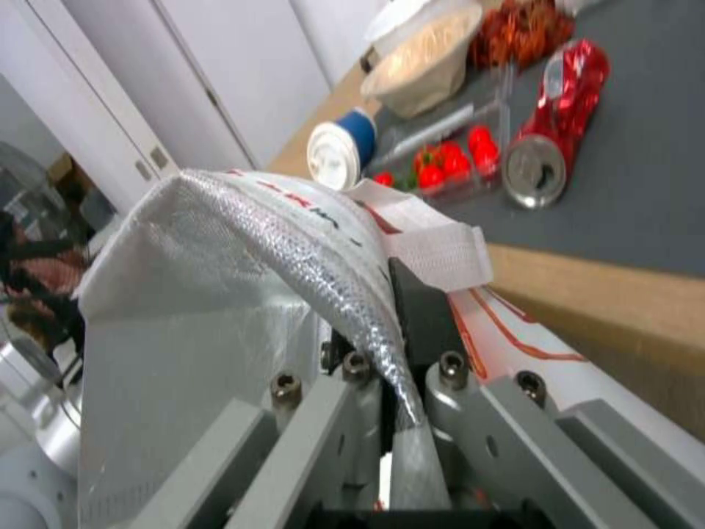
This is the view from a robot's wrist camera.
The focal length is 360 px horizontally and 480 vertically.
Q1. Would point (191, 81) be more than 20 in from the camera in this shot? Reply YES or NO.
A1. YES

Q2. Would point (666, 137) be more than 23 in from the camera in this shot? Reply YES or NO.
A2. NO

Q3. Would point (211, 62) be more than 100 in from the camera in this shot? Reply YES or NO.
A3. NO

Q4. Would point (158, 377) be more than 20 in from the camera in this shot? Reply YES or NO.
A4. NO

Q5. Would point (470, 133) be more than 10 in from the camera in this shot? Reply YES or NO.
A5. YES

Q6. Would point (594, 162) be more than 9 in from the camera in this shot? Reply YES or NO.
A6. YES

